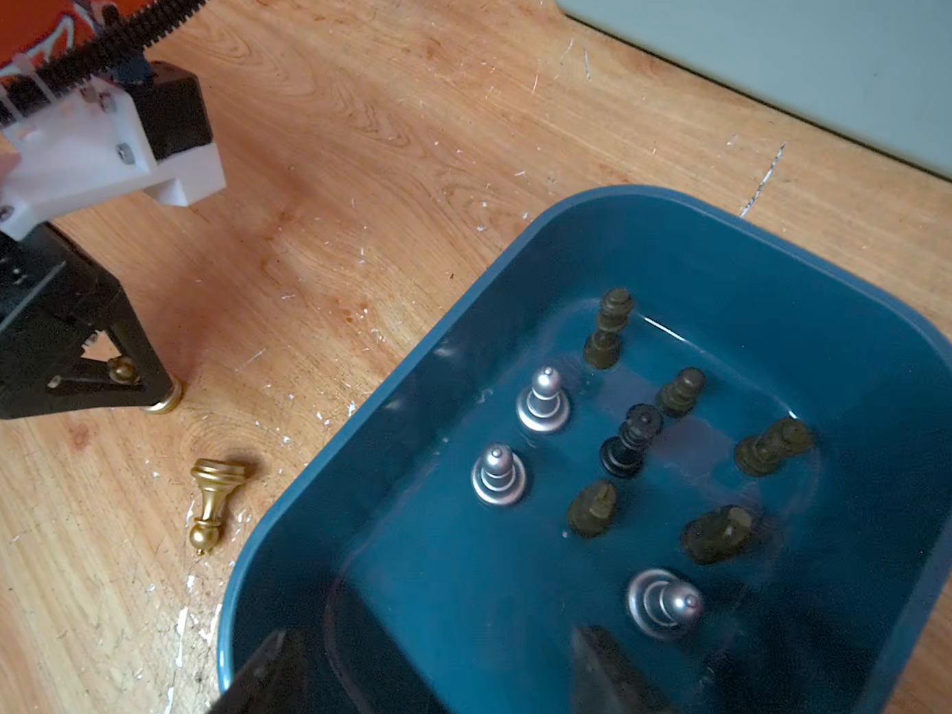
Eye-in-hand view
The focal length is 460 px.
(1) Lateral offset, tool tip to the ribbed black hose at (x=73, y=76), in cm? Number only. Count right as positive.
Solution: -12.1
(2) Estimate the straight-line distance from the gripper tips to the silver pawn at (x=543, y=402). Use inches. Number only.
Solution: 5.6
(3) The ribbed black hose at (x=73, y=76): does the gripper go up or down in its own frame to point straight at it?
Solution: up
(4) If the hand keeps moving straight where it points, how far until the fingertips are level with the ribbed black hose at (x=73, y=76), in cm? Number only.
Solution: 11.5
